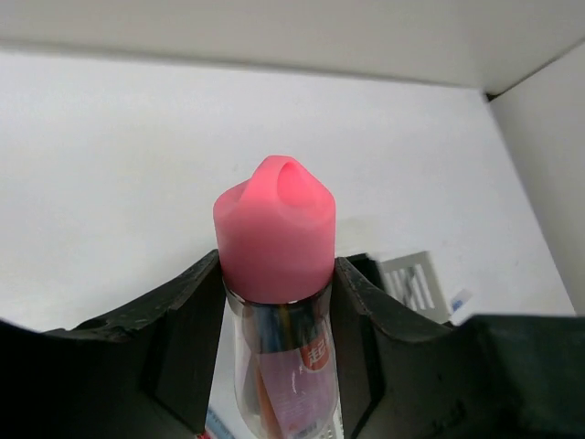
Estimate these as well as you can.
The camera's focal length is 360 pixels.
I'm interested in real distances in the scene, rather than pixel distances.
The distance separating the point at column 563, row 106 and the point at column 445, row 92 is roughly 23.6 centimetres.
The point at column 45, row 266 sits 31.2 centimetres from the camera.
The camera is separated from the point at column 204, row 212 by 39.5 centimetres.
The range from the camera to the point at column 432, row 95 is 67.6 centimetres.
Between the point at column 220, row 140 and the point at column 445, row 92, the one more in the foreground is the point at column 220, row 140.
